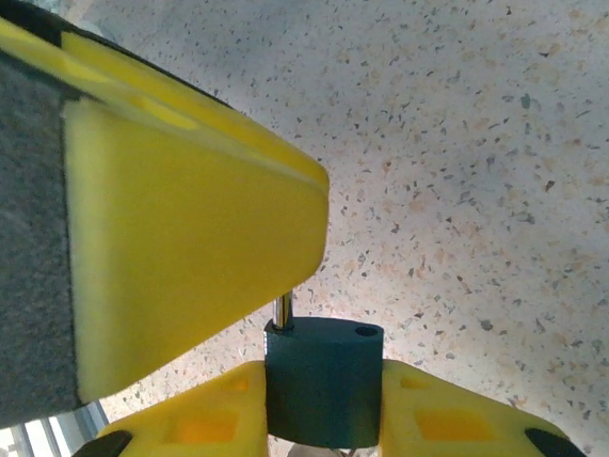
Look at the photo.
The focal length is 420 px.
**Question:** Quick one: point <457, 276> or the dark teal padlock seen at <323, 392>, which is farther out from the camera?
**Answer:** Point <457, 276>

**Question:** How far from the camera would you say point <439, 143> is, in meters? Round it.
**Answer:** About 0.15 meters

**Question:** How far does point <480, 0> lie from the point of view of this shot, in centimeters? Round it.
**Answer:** About 15 centimeters

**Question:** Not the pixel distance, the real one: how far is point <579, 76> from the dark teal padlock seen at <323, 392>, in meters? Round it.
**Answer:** About 0.12 meters

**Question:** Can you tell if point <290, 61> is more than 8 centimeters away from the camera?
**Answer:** Yes

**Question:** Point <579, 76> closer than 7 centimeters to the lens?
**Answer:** No

